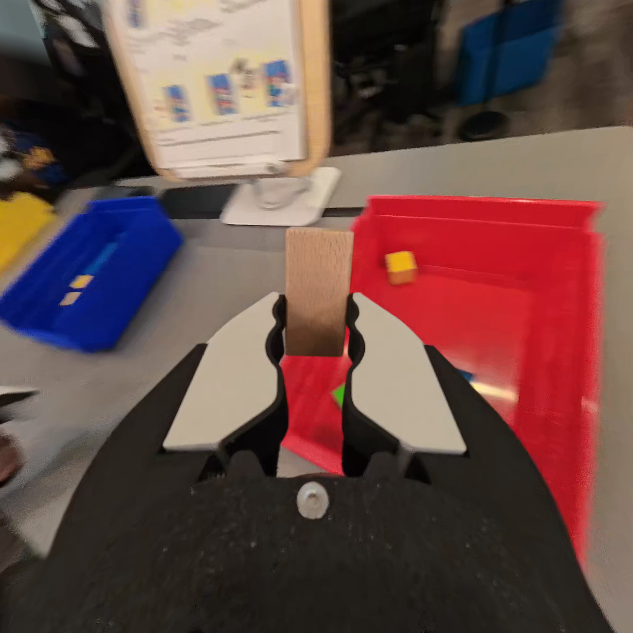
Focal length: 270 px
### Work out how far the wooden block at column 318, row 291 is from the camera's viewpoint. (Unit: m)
about 0.122 m

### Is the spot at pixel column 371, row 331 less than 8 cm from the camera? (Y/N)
N

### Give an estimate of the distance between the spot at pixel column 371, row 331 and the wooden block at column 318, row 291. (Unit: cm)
about 3.5 cm

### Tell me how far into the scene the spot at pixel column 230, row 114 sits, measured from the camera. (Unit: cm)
about 36.9 cm

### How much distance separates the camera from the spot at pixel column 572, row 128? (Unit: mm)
about 1297 mm

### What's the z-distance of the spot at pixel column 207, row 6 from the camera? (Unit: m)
about 0.319 m

